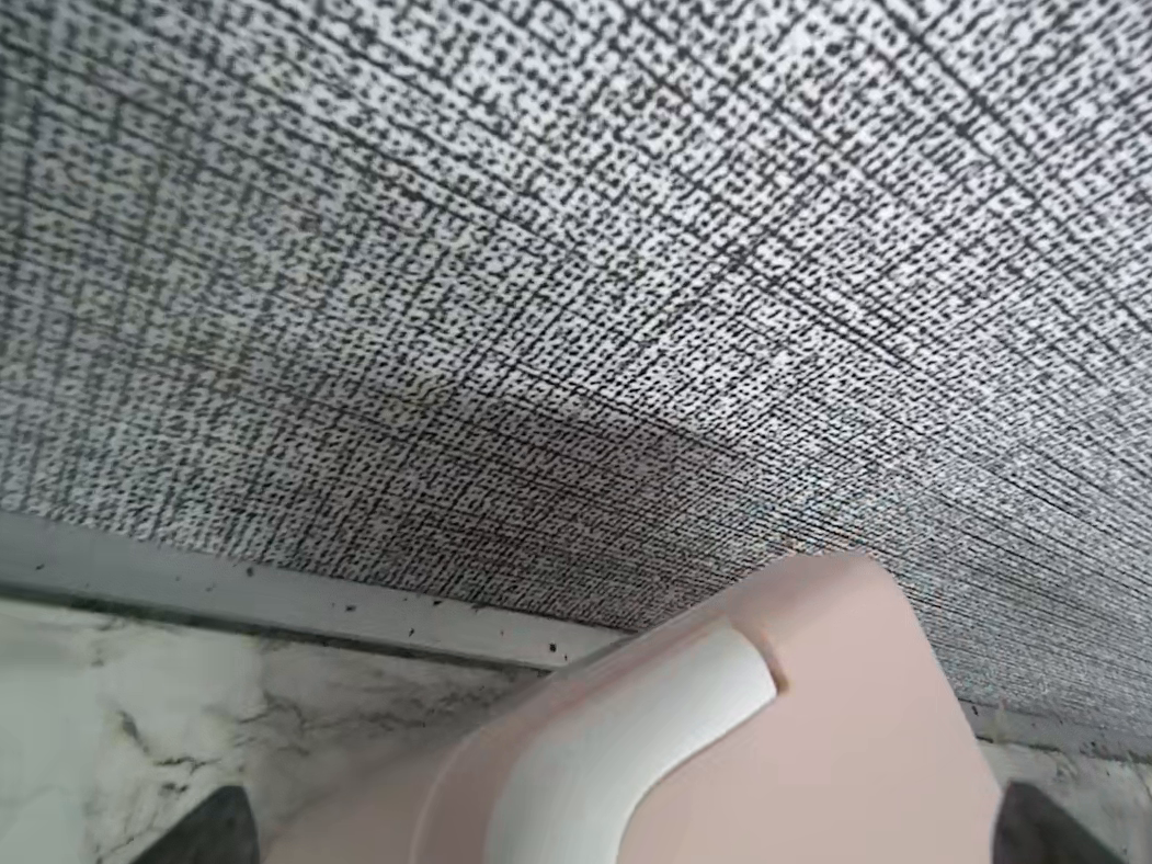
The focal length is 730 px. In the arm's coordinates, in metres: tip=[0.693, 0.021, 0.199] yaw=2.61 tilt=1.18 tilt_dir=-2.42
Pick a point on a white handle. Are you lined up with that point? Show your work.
White handle: pixel (592, 816)
Where the gripper would land if lowered straight down: (457, 849)
Error right in the image ≈ 0.019 m
Error up in the image ≈ 0.004 m
Image right, in the arm's axes = (cos(yaw), sin(yaw)) = (cos(2.61), sin(2.61)) = (-0.862, 0.507)
Image up, in the arm's axes = (-sin(yaw), cos(yaw)) = (-0.507, -0.862)
Move = error right * image right + error up * image up = 0.019 * (-0.862, 0.507) + 0.004 * (-0.507, -0.862) = (-0.018, 0.006) m
Goal = tip + move = (0.693, 0.021) + (-0.018, 0.006) = (0.675, 0.027) m
Length of the move = sqrt((-0.018)^2 + 0.006^2) = 0.019 m
Lined up (within 0.02 m)? 0.019 < 0.02, so yes
